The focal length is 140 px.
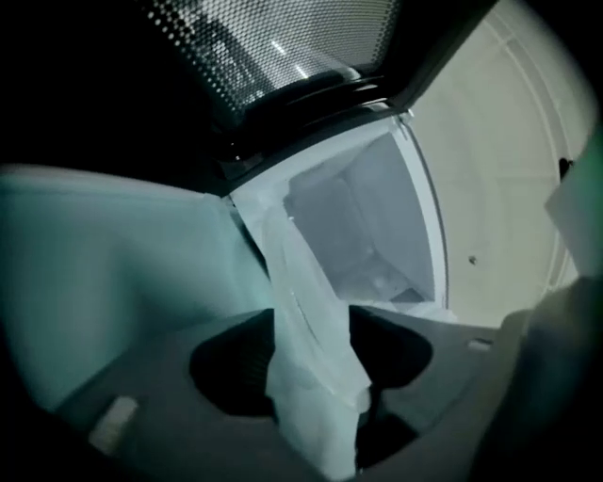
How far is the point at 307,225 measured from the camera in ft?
1.339

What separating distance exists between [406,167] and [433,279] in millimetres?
182

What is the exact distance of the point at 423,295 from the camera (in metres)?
0.208

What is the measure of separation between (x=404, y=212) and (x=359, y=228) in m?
0.197

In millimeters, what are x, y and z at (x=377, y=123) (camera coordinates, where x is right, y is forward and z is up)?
(86, 134, 140)

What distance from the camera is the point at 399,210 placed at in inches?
8.06

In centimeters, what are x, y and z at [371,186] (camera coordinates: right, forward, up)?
(12.7, 25.4, 10.1)

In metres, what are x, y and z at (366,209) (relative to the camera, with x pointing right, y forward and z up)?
(0.146, 0.325, 0.071)

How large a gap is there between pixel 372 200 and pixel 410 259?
0.454 ft

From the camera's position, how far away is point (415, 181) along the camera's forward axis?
15.0 cm

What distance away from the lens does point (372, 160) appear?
20.6 centimetres

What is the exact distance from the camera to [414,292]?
23.4 cm

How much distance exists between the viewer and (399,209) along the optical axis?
0.665 feet

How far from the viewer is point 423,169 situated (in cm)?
14.1

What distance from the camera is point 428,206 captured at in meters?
0.156

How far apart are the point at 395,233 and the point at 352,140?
18.8 centimetres

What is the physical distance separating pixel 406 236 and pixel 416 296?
122 millimetres
